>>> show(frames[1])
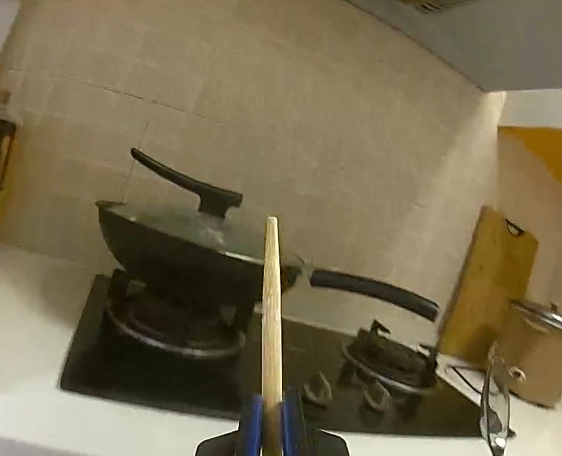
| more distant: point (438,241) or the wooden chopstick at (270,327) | point (438,241) |
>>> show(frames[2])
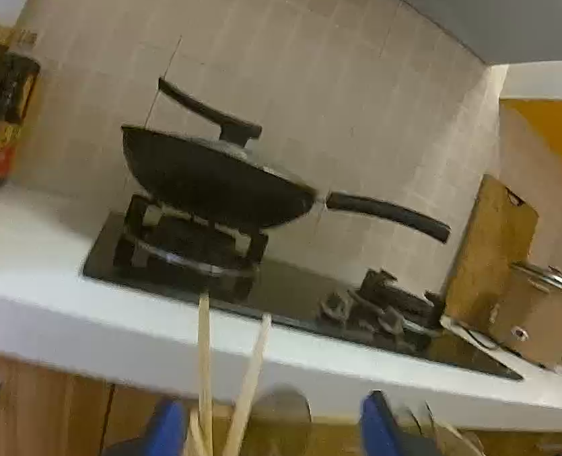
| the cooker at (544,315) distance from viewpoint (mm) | 905 |
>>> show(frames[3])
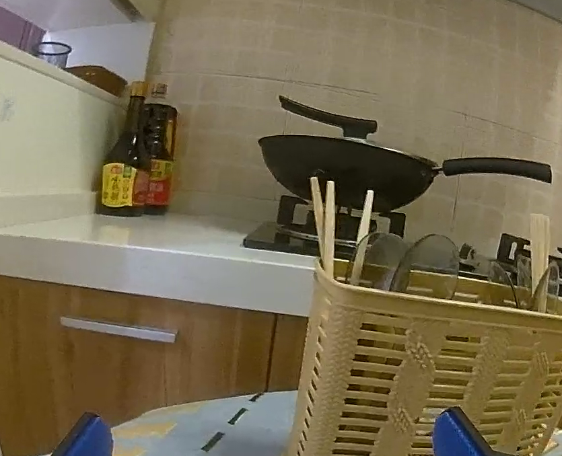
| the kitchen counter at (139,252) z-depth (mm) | 414 |
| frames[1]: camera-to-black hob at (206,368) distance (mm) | 503 |
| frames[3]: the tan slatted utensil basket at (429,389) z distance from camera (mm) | 197 |
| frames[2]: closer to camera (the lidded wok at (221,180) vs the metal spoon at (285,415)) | metal spoon |
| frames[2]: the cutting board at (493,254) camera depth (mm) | 1182 |
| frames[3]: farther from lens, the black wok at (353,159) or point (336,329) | black wok at (353,159) |
